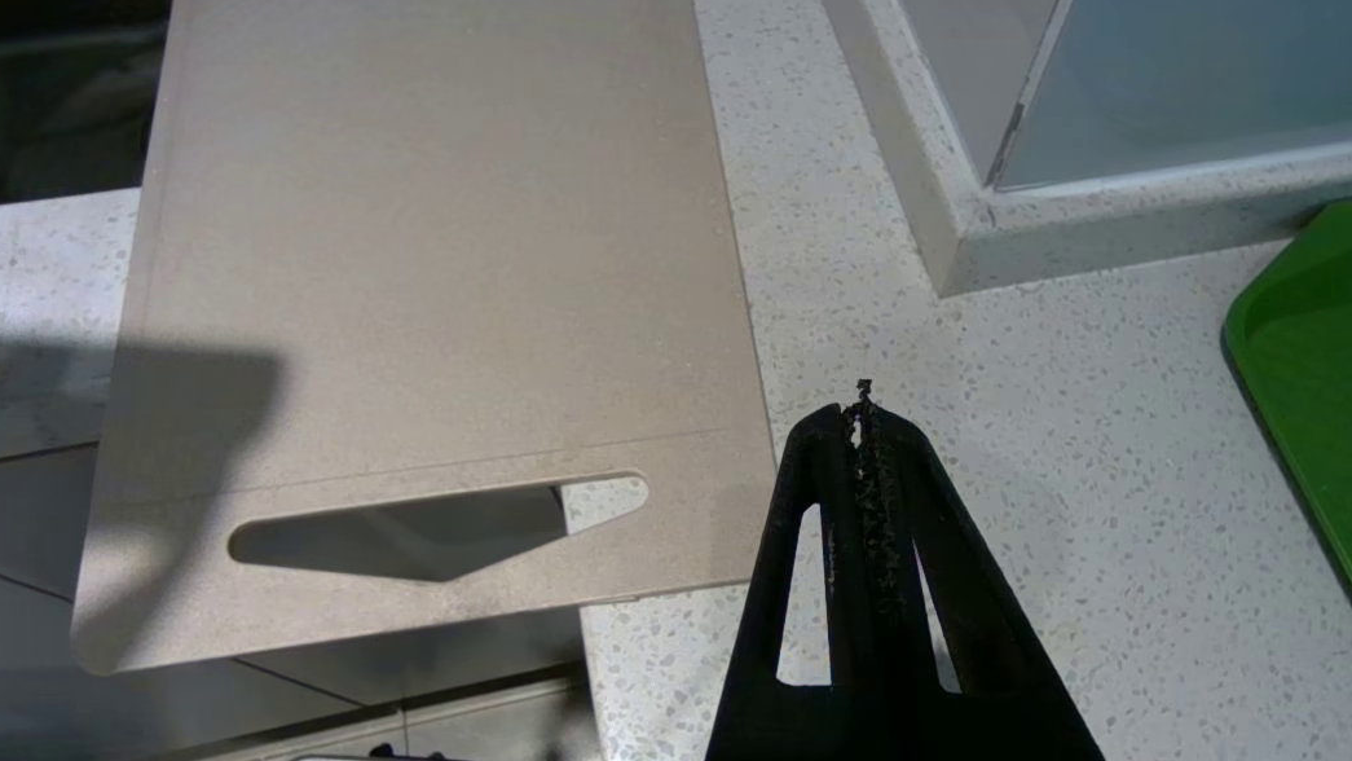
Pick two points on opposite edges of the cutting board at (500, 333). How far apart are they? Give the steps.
Actual span ≈ 25.2 cm
Edge pixels: (119, 333), (752, 333)
Span in the image = 752 − 119 = 633 px
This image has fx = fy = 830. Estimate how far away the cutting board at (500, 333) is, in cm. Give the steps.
Depth = focal length × actual span ÷ span in the image = 830 × 25.2 ÷ 633 = 33.0 cm
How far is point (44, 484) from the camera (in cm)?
35.3
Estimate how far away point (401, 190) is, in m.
0.350
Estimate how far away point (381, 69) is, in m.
0.374
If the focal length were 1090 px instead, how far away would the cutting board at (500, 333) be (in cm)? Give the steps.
Depth = focal length × actual span ÷ span in the image = 1090 × 25.2 ÷ 633 = 43.4 cm
